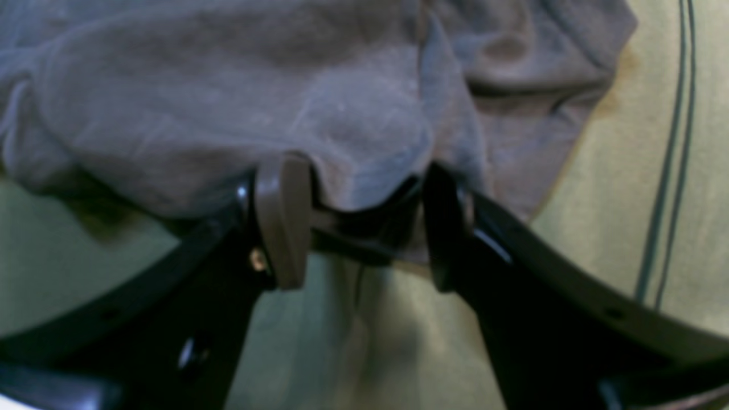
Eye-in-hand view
The point at (649, 89) further away than the point at (155, 20)? Answer yes or no. yes
What's the camera's distance to the point at (633, 288) (centimeters)? 13
I want to know how far the point at (262, 360) is from the camera. Use centimeters. 13
Looking at this photo, what's the depth of the point at (342, 326) (centimeters)? 13
Estimate depth: the point at (594, 244). Use centimeters. 13
Distance of the point at (664, 238) from the lens (centimeters)? 13
The point at (155, 20) is how far from the point at (649, 89) (centimeters)? 20
